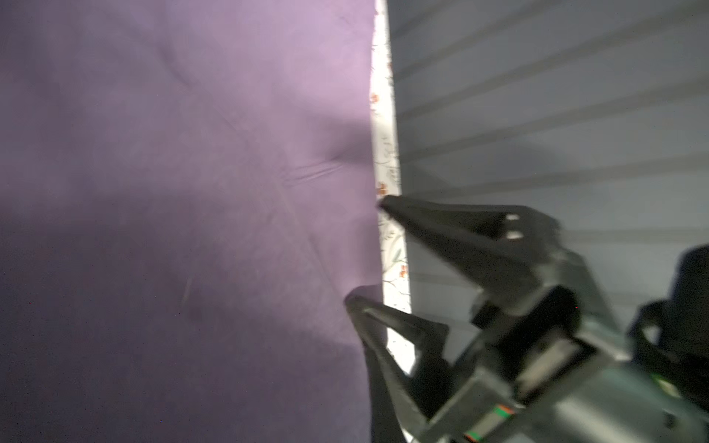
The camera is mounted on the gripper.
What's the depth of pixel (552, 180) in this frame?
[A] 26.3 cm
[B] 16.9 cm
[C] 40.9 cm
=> [A]
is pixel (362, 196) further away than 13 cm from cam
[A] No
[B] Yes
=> [B]
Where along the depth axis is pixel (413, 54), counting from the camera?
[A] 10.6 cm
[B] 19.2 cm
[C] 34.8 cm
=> [C]
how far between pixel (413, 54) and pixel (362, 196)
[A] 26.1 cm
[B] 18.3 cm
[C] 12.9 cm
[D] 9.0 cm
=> [A]
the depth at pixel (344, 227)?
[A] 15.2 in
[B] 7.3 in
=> [B]
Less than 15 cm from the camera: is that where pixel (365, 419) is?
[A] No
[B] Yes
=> [B]
